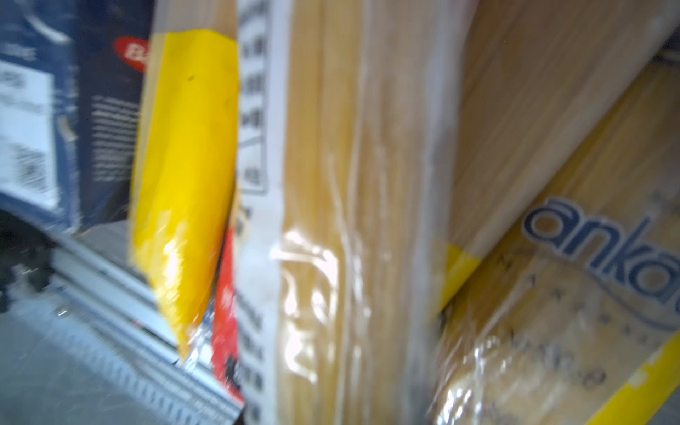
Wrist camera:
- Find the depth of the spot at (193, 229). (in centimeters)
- The spot at (193, 229) sits about 11.4 cm away.
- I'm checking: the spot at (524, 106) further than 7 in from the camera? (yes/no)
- No.
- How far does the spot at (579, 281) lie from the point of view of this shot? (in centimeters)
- Around 8.7 cm.
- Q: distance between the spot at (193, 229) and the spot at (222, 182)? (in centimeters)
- My estimate is 2.5 cm.
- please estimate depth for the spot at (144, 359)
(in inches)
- Roughly 9.3 in from the viewpoint.
